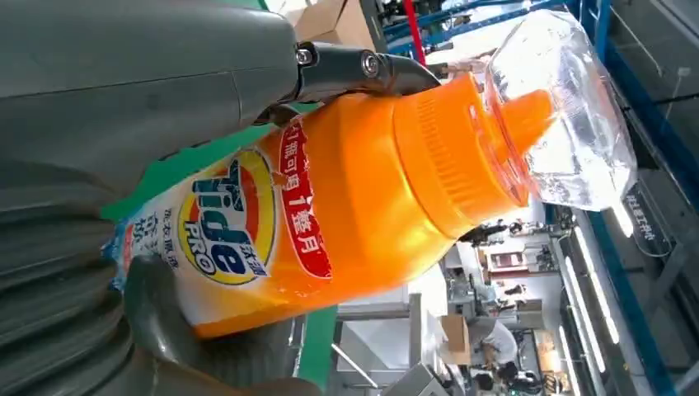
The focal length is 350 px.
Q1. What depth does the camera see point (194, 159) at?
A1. The distance from the camera to point (194, 159) is 42.9 centimeters.

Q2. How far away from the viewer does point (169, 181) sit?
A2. Point (169, 181) is at a depth of 38.7 centimeters.

